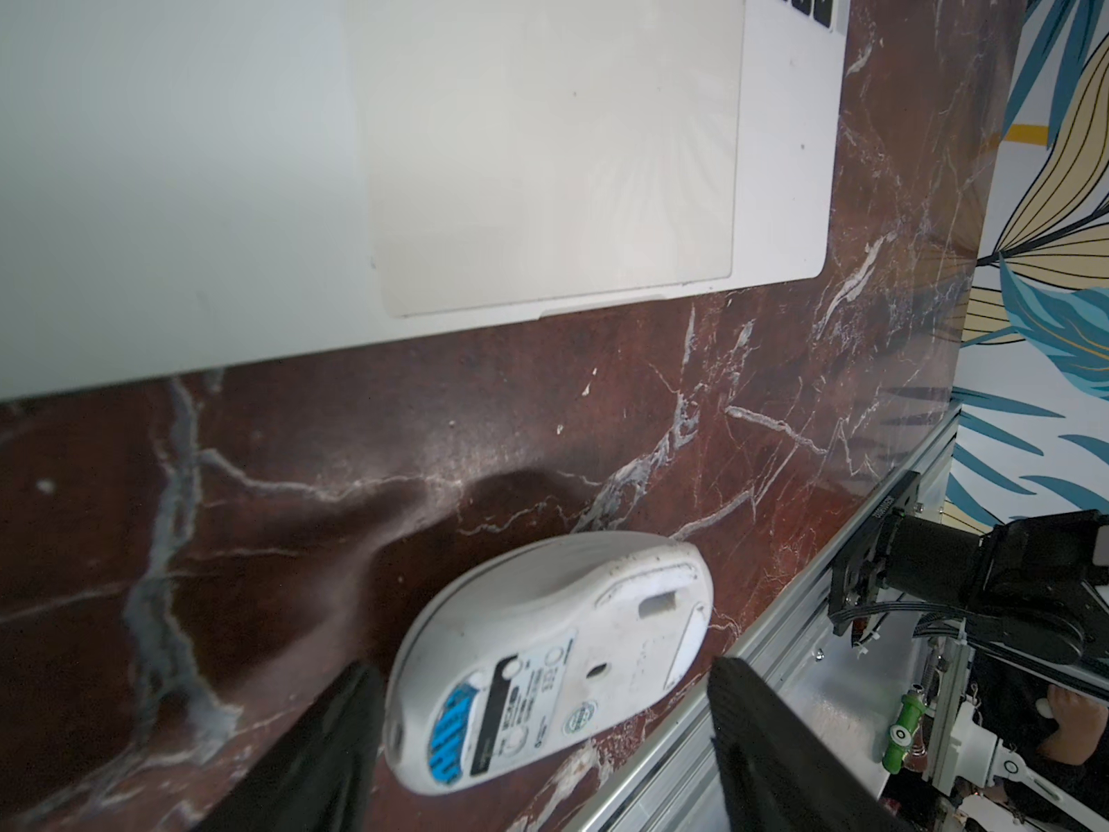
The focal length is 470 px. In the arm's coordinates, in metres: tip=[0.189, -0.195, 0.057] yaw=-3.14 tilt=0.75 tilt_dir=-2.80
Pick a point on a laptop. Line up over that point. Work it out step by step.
Laptop: at (182, 186)
Going straight down, the gripper lands at: (497, 635)
Offset right in the image ≈ -0.043 m
Offset up in the image ≈ 0.087 m
Image right, in the arm's axes = (cos(yaw), sin(yaw)) = (cos(-3.14), sin(-3.14)) = (-1.000, -0.002)
Image up, in the arm's axes = (-sin(yaw), cos(yaw)) = (0.002, -1.000)
Move = offset right × image right + offset up × image up = -0.043 × (-1.000, -0.002) + 0.087 × (0.002, -1.000) = (0.043, -0.087) m
Target = tip + move = (0.189, -0.195) + (0.043, -0.087) = (0.232, -0.282) m
Length of the move = √(0.043² + (-0.087)²) = 0.097 m
Lined up before the move (within 0.02 m)? 0.097 ≥ 0.02, so no
